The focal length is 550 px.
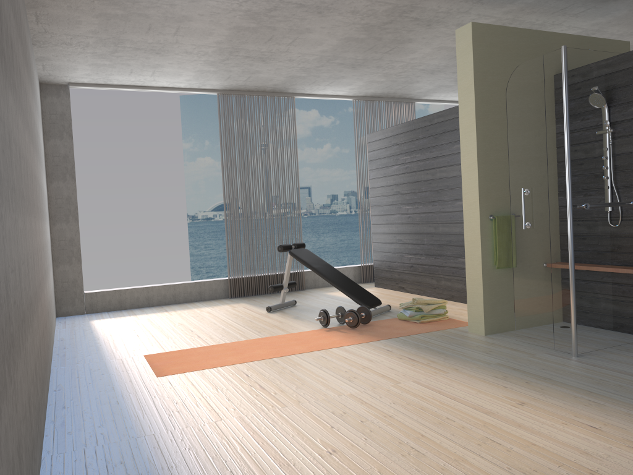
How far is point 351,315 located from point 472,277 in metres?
1.12

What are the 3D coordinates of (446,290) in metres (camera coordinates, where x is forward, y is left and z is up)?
(6.28, -1.48, -0.61)

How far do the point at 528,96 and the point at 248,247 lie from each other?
443cm

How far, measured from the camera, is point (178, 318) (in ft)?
19.8

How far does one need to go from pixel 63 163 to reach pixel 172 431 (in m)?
4.80

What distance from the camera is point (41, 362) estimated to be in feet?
9.80

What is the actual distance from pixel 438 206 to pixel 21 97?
14.8 feet

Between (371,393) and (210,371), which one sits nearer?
(371,393)

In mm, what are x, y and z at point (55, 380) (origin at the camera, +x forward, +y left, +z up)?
(3821, 1821, -993)

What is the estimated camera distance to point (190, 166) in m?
37.7

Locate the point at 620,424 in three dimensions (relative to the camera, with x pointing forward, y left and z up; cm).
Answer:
(255, -141, -87)

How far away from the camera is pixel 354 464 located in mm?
2289

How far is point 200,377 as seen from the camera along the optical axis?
145 inches

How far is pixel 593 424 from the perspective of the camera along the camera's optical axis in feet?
8.41

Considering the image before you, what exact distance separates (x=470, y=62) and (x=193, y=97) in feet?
116

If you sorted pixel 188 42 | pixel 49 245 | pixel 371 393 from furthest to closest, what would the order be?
pixel 49 245 → pixel 188 42 → pixel 371 393

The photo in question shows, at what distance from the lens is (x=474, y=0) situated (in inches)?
180

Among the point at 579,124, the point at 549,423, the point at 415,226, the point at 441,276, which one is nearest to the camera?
the point at 549,423

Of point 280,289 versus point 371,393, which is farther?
point 280,289

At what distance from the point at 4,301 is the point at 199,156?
122 feet

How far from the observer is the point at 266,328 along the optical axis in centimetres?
521

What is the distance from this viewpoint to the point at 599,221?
12.4 feet

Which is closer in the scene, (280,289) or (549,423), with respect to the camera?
(549,423)
